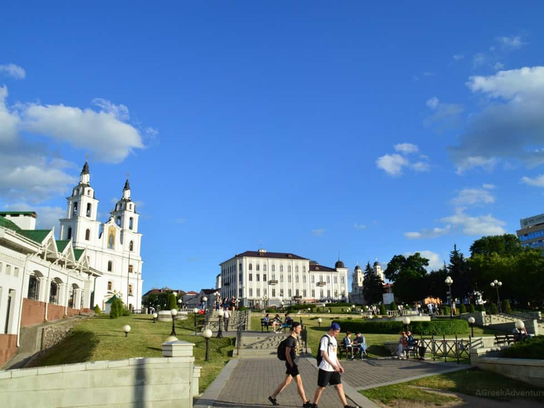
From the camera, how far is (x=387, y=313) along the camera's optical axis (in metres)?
47.8

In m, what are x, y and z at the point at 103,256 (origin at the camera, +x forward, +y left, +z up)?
(76.34, 29.65, -9.23)

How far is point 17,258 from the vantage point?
2784 cm

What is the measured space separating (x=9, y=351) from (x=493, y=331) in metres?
36.1

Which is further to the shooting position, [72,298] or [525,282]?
[525,282]

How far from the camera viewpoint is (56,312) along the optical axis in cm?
3535

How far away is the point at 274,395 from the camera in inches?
384

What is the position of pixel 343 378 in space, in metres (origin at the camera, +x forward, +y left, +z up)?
(14.34, -2.37, -5.78)

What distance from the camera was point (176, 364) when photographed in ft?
33.9

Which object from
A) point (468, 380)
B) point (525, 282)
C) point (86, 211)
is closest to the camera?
point (468, 380)

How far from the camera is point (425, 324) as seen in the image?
33539 millimetres

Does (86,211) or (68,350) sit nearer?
(68,350)

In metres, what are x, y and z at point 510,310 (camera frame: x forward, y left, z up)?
(45.41, -25.18, -11.23)

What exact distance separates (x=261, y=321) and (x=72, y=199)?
2115 inches

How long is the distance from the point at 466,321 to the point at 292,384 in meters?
29.7

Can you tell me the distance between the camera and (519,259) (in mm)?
57047

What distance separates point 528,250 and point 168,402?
68524 mm

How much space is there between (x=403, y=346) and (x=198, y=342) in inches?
454

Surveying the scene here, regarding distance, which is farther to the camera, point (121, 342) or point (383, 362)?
point (121, 342)

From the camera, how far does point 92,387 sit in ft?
31.5

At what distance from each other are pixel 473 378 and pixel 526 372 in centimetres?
157

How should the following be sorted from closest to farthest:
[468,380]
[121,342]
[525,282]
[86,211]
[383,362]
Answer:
[468,380] < [383,362] < [121,342] < [525,282] < [86,211]

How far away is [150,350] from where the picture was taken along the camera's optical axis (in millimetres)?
21137
